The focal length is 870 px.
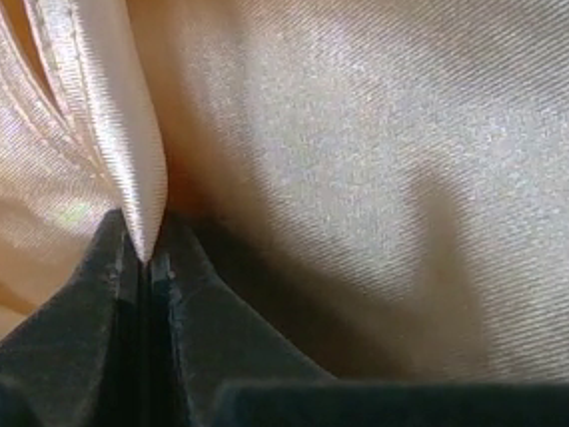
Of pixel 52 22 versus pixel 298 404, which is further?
pixel 52 22

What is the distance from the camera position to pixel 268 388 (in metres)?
0.035

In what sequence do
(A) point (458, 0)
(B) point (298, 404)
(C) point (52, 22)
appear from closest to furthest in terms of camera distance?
1. (B) point (298, 404)
2. (A) point (458, 0)
3. (C) point (52, 22)

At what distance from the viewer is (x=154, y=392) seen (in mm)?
75

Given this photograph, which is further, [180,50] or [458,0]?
[180,50]

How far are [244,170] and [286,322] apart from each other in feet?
0.081

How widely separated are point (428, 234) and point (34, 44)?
0.237 feet

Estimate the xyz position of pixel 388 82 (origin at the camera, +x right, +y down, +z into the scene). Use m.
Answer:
(0.013, -0.017, 0.116)

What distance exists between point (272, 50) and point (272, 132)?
0.012 metres

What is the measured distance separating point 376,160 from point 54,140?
58 mm

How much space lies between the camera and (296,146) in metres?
0.129

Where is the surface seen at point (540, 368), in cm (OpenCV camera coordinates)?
(3.1, 1.9, 11.4)

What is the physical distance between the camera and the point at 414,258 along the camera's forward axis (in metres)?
0.121

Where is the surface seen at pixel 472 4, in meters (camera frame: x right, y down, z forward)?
(0.022, -0.025, 0.106)

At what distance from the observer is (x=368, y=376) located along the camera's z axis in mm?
132

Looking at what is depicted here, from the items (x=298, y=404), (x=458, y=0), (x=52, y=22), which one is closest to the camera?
(x=298, y=404)

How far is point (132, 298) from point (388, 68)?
0.146 feet

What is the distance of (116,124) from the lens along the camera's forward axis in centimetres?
12.6

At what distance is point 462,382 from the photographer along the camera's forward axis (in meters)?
0.121

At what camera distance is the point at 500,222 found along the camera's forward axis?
0.367ft

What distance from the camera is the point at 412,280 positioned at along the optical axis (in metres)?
0.122
